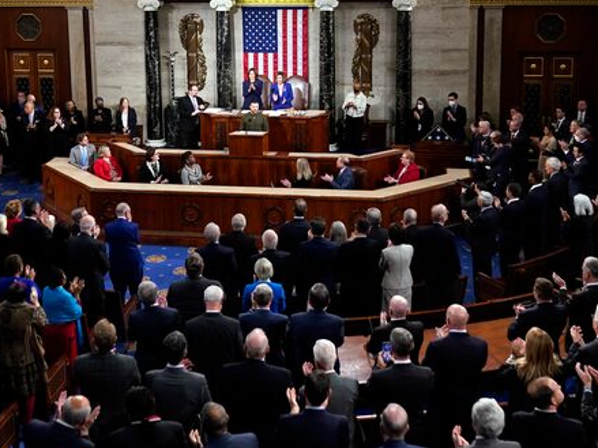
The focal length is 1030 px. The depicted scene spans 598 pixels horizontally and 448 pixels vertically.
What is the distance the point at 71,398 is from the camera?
5280mm

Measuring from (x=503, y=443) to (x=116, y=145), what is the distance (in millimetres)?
11664

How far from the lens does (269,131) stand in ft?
53.2

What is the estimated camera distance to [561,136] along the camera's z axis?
624 inches

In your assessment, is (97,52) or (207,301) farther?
(97,52)

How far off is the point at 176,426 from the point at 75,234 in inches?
186

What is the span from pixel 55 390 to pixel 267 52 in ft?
37.5

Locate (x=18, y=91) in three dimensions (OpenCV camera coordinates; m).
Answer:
(-5.36, -2.52, 19.32)

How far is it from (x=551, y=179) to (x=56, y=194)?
7.34 meters

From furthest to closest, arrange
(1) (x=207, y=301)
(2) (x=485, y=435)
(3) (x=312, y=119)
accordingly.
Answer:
(3) (x=312, y=119), (1) (x=207, y=301), (2) (x=485, y=435)

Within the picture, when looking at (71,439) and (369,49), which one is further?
(369,49)

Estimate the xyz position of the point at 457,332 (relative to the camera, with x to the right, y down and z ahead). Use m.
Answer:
(0.96, 0.66, 6.35)

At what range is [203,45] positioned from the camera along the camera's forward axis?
18471 mm

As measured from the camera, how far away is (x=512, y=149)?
1527cm

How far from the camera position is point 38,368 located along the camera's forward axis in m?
7.42

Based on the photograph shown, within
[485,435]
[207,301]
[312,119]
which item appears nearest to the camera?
[485,435]

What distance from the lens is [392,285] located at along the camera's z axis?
30.3 ft

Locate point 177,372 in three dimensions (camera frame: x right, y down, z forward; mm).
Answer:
(-684, 835, 5822)

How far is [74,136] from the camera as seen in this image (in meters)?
17.6

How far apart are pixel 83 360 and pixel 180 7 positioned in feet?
43.5

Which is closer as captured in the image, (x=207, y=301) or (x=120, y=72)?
(x=207, y=301)

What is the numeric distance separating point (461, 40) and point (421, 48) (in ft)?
2.23

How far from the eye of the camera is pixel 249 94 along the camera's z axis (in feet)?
57.2
